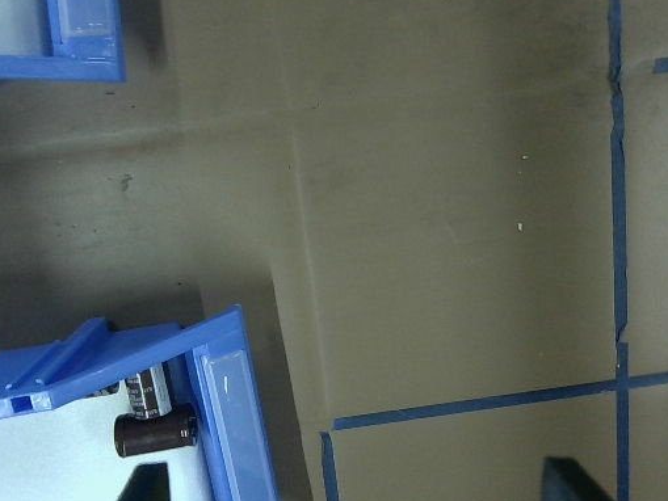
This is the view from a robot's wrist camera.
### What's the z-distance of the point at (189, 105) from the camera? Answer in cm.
42.0

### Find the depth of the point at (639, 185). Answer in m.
0.456

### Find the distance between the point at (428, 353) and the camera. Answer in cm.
47.0

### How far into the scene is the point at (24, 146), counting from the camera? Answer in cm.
41.6

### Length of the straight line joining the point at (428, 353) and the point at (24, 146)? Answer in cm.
33.1

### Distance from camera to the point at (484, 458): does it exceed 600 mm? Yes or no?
No

